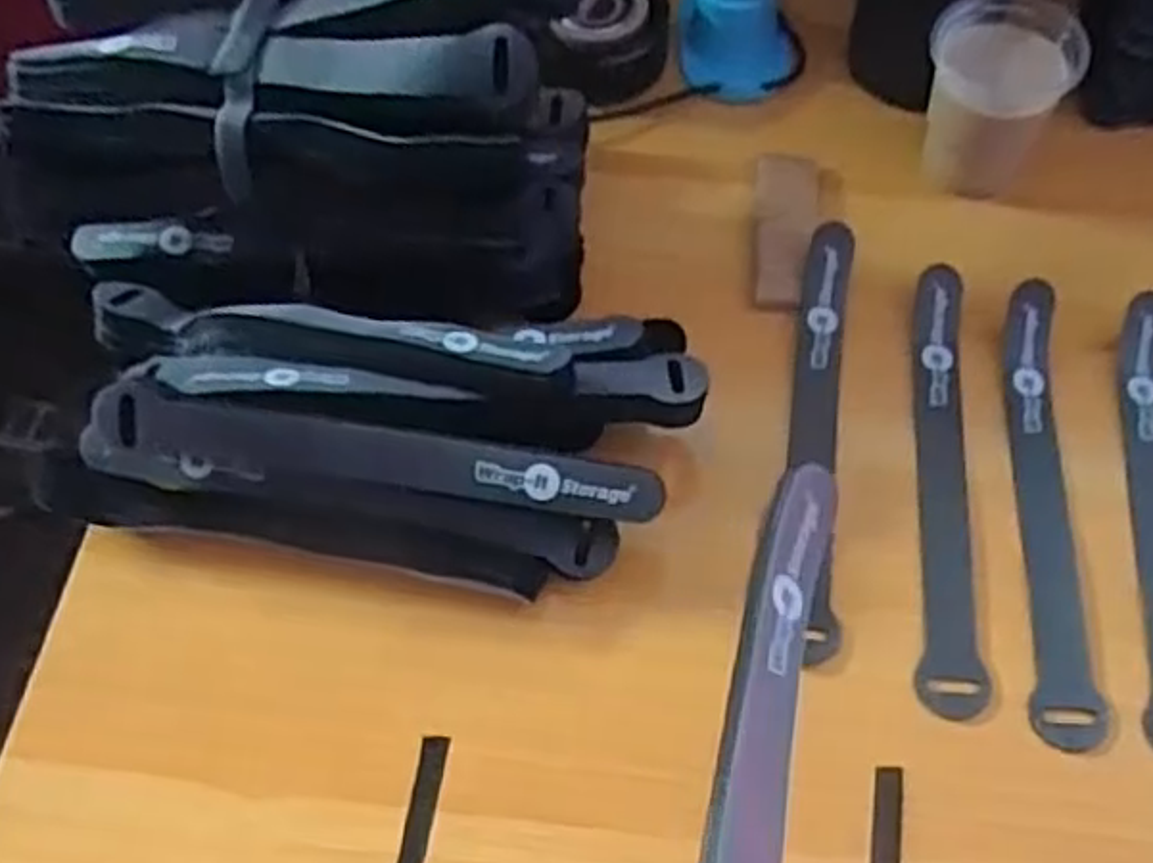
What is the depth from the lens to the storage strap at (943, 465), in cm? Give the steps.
Edges: (949, 267), (954, 720)
True span across the view ~ 18.6 cm
Span in pixels = sqrt((954 - 949)**2 + (720 - 267)**2) = 453 px
Focal length ~ 1120 px
Depth = focal length * true span / span in pixels = 1120 * 18.6 / 453 = 46.0 cm
